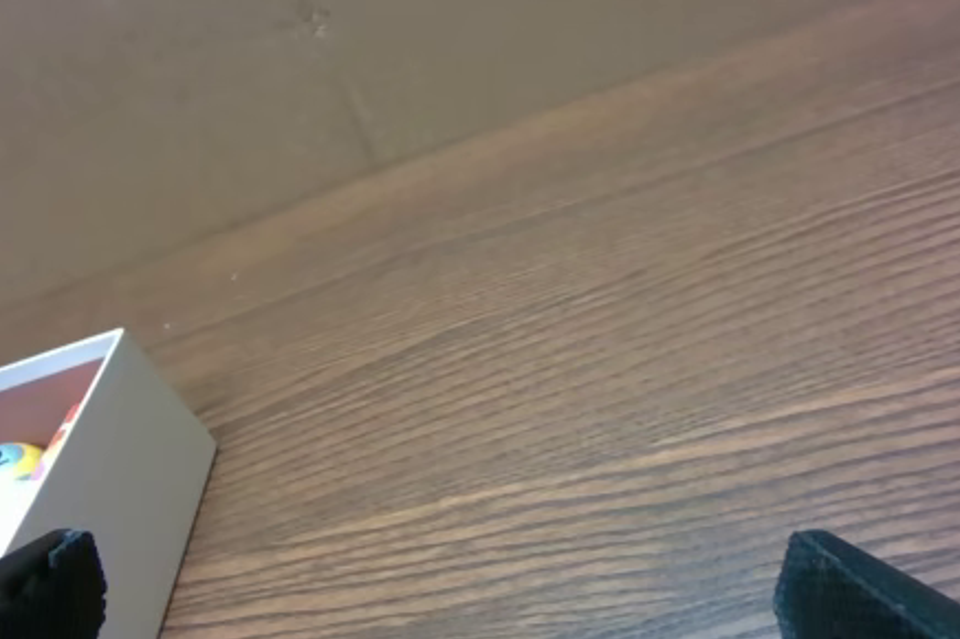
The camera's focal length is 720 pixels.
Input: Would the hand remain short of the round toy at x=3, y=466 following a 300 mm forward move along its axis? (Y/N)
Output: N
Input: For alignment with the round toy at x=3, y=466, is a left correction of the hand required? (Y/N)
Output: Y
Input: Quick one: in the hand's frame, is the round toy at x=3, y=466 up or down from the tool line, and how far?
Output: down: 159 mm
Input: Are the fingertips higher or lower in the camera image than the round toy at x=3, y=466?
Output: lower
